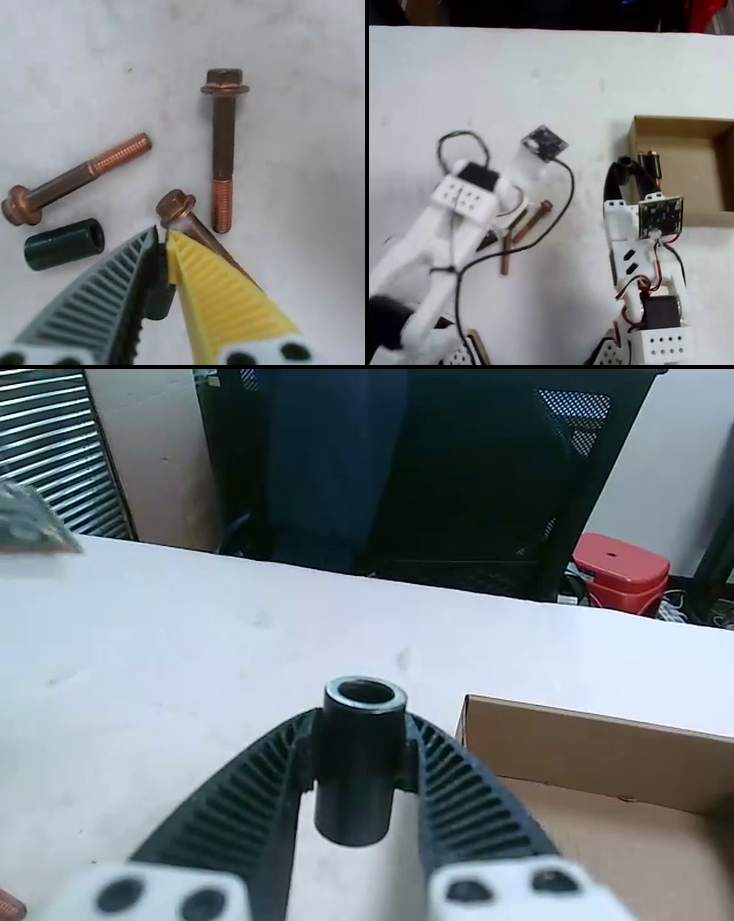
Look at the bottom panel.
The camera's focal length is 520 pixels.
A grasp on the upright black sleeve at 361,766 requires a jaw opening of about 2.2 cm.
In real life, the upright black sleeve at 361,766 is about 4.2 cm long.
